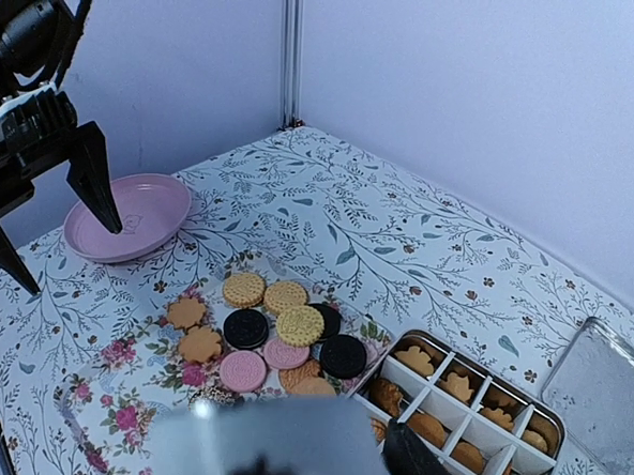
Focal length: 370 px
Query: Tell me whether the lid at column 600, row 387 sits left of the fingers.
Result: No.
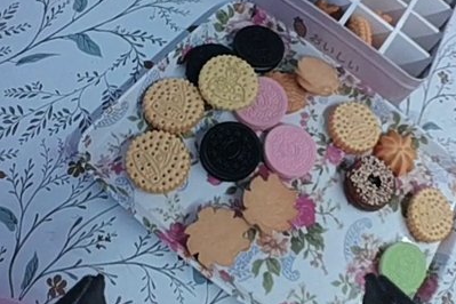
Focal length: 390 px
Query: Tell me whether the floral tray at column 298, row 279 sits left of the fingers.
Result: No.
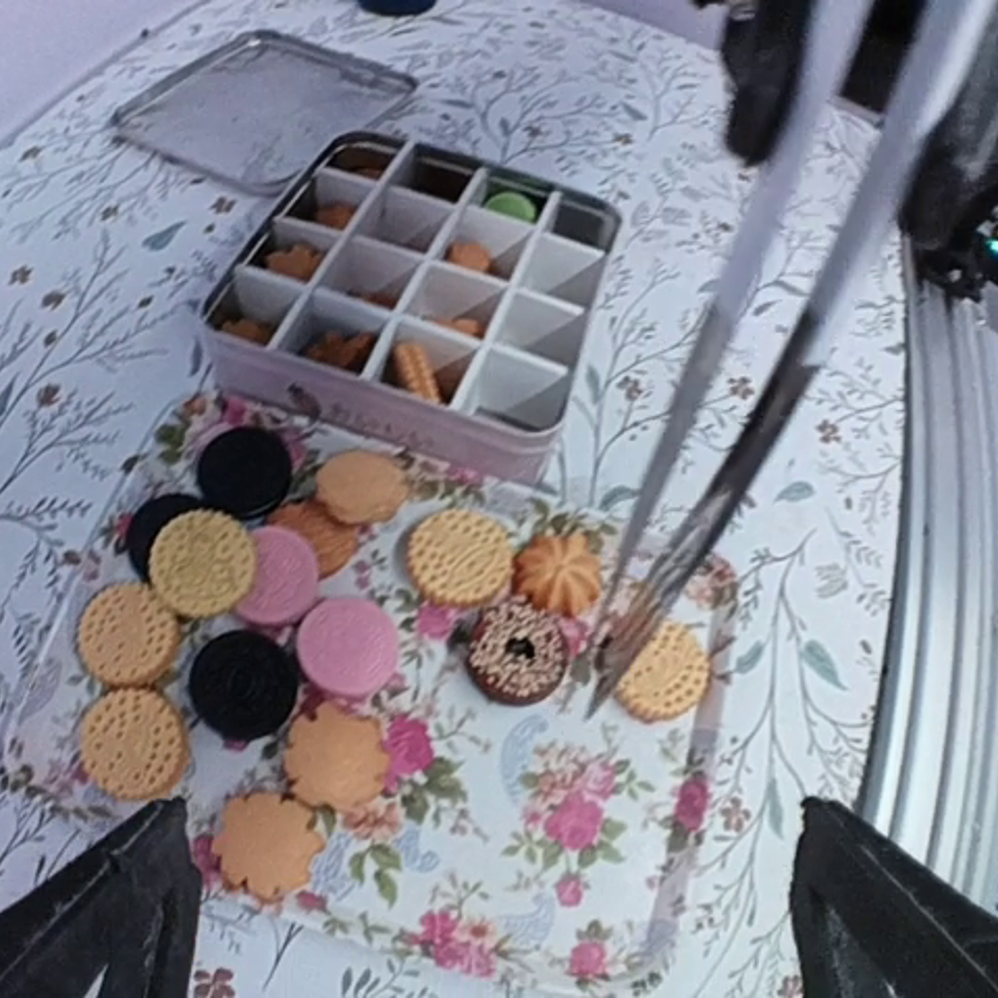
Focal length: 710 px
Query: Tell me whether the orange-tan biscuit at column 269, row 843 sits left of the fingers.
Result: Yes.
